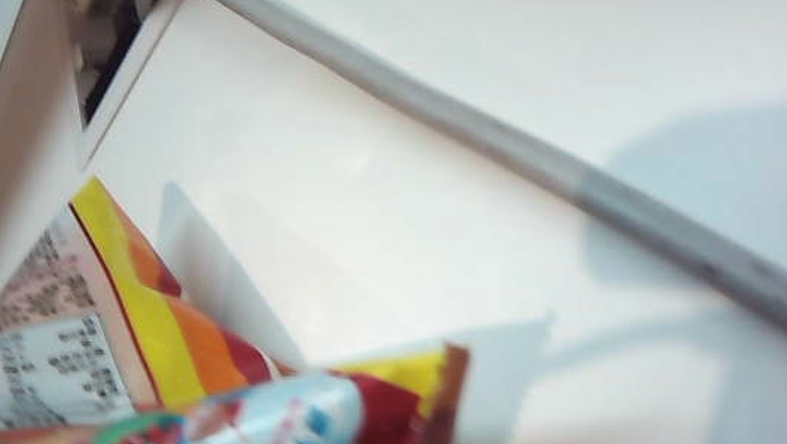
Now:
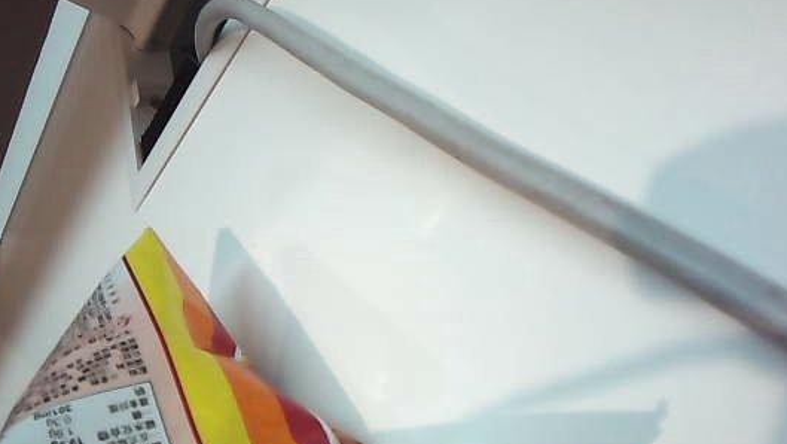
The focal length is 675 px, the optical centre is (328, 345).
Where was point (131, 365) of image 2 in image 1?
[79, 298]
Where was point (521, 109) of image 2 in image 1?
[435, 54]
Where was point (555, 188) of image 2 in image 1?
[464, 124]
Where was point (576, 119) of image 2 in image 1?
[482, 61]
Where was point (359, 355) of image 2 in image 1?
[297, 293]
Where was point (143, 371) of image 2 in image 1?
[90, 304]
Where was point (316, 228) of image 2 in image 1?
[256, 177]
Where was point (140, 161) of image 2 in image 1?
[85, 123]
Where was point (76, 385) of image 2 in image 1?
[26, 315]
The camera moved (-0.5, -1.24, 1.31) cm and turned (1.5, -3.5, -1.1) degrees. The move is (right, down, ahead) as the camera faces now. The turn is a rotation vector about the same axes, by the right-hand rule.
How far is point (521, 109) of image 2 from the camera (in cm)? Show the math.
Same point in image 1: (435, 54)
Lens distortion: small
With the camera's turn undone = (435, 54) rotated by (-1.5, 3.5, 1.1) degrees = (482, 74)
Parallax in x = 482 − 521 = -39 px
Pixels from centre = 482 − 328 = 154 px
Depth = (focal length × move right − pixels from centre × move ahead) ÷ parallax = (675 × (-0.5) − 154 × 1.31) ÷ (-39) = (-337.5 − 201.74) ÷ (-39) = -539.24 ÷ (-39) = 13.8 cm
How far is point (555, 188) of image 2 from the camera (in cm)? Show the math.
Same point in image 1: (464, 124)
Lens distortion: small
With the camera's turn undone = (464, 124) rotated by (-1.5, 3.5, 1.1) degrees = (510, 143)
Parallax in x = 510 − 555 = -45 px
Pixels from centre = 510 − 328 = 182 px
Depth = (focal length × move right − pixels from centre × move ahead) ÷ parallax = (675 × (-0.5) − 182 × 1.31) ÷ (-45) = (-337.5 − 238.42) ÷ (-45) = -575.92 ÷ (-45) = 12.8 cm
